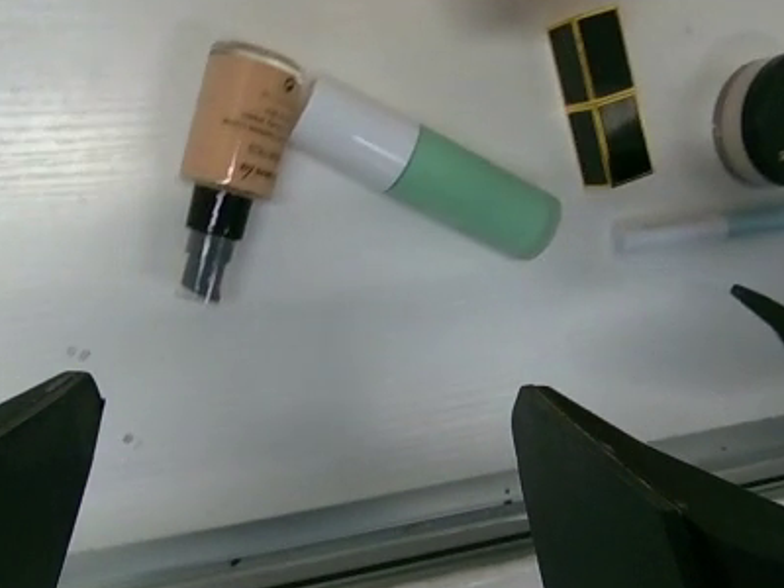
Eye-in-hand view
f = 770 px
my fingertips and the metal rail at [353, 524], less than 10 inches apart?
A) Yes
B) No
A
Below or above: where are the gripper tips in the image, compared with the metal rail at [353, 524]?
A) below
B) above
B
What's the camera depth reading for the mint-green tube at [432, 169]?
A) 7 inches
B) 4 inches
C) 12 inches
C
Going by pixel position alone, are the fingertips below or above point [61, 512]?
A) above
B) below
A
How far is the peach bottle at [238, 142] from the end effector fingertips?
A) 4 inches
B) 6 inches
B
